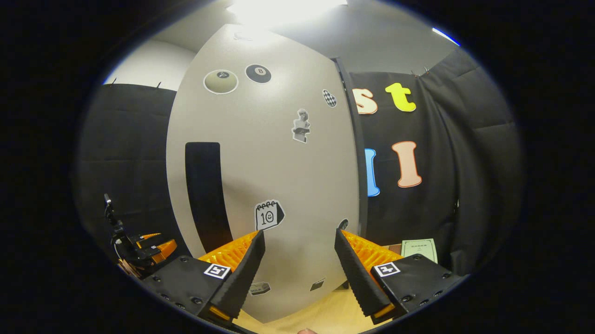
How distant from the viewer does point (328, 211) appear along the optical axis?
246 mm

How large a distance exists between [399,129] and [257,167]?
872 mm

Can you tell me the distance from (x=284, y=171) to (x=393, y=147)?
0.775 m

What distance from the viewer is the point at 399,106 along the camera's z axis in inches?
27.18

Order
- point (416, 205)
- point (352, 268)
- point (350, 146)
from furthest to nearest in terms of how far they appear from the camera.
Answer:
1. point (416, 205)
2. point (350, 146)
3. point (352, 268)

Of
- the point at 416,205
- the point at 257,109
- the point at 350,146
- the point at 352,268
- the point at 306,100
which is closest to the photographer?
the point at 352,268

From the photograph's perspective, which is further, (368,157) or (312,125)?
(368,157)

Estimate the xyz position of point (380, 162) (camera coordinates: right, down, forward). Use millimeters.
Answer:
(460, -50, 731)

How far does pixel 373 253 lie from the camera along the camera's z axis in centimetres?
8.8

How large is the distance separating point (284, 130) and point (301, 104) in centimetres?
6.8

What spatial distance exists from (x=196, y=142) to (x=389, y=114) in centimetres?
95.1

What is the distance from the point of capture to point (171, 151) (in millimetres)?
95

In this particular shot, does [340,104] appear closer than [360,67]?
Yes

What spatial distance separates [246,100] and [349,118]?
0.841ft

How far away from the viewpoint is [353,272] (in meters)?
0.079

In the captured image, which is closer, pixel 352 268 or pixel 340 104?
pixel 352 268

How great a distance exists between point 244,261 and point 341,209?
23.0 centimetres

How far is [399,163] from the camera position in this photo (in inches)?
27.10

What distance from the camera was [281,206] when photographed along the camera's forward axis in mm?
180

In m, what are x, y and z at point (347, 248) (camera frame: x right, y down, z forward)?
(0.040, 0.074, 0.102)

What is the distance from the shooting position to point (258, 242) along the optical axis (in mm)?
123

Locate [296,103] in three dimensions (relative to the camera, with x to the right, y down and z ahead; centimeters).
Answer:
(-0.2, -11.6, 20.6)

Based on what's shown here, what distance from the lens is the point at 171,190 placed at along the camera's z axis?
0.309 ft
